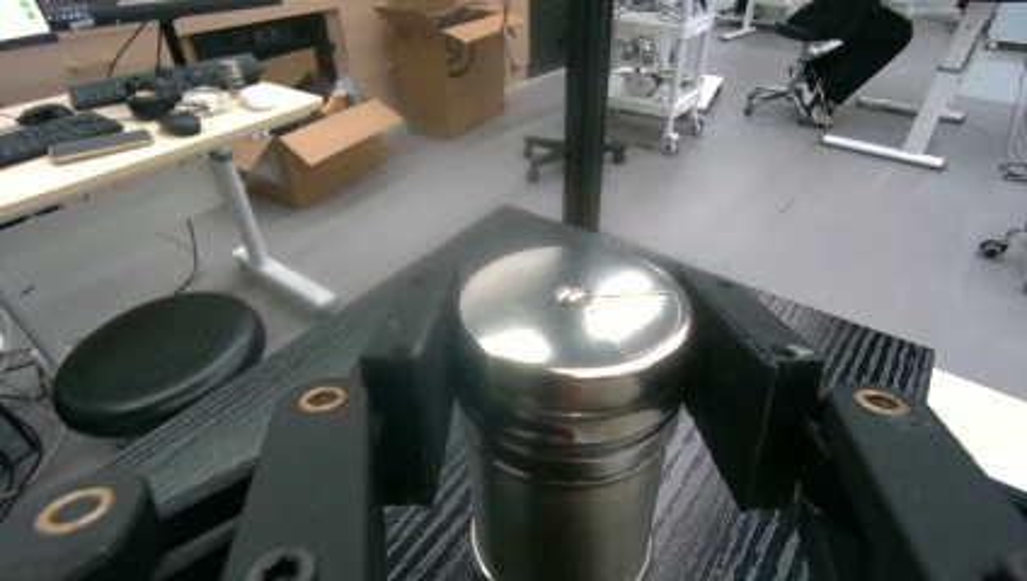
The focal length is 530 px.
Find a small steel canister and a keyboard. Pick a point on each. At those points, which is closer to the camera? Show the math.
Small steel canister: pixel (575, 315), depth ≈ 7.8 cm
Keyboard: pixel (27, 144), depth ≈ 97.6 cm
Comparison: 7.8 < 97.6
Answer: small steel canister
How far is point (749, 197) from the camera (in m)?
2.095
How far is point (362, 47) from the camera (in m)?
2.360
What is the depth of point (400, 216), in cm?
203.0
